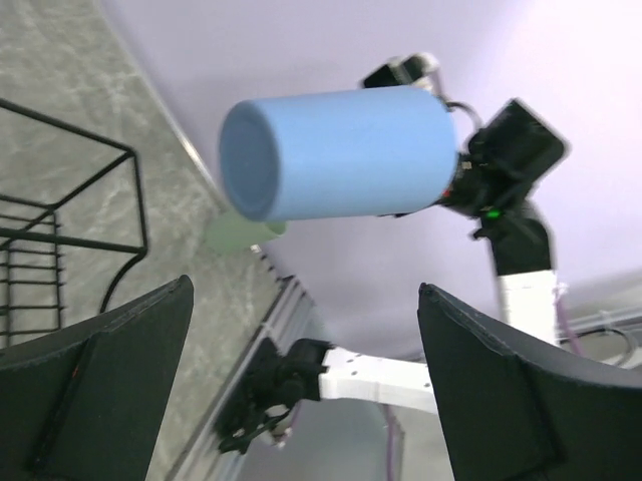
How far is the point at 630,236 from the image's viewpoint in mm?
713

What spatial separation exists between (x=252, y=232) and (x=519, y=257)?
39.6cm

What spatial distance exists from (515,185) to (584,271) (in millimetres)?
520

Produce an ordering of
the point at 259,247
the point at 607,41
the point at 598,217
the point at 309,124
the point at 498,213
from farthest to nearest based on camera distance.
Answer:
the point at 259,247 → the point at 598,217 → the point at 607,41 → the point at 498,213 → the point at 309,124

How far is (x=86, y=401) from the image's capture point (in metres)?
0.085

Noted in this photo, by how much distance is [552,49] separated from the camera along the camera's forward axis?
59.6cm

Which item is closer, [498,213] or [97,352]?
[97,352]

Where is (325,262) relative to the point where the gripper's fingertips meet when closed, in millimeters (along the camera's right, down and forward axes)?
(19, 24, 706)

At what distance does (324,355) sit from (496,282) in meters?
0.277

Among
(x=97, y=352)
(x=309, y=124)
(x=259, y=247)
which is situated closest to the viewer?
(x=97, y=352)

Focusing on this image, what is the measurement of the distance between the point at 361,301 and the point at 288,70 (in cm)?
50.0

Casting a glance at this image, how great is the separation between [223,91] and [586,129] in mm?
633

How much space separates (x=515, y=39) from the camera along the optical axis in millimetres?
599

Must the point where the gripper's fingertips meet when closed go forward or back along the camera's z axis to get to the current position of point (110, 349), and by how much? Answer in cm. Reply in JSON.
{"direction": "back", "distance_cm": 5.5}

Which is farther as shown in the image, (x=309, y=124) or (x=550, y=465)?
(x=309, y=124)

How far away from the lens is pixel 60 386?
7.6cm

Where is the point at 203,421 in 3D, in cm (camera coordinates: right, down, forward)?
(-16.4, 25.1, 54.8)

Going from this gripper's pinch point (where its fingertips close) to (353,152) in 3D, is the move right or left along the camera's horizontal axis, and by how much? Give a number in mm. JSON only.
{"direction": "right", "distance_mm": 23}

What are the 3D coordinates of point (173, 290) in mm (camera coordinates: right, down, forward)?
(-50, 16, 133)

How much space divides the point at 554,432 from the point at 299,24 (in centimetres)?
71.0

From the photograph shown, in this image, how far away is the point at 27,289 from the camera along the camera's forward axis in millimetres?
417

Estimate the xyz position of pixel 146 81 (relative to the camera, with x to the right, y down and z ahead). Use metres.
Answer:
(-0.311, -0.291, 0.700)

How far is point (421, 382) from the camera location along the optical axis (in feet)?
1.707

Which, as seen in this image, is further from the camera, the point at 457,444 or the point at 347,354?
the point at 347,354

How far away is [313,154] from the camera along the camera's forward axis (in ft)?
0.607

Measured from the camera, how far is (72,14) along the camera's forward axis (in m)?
0.607

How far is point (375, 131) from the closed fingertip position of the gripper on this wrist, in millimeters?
102
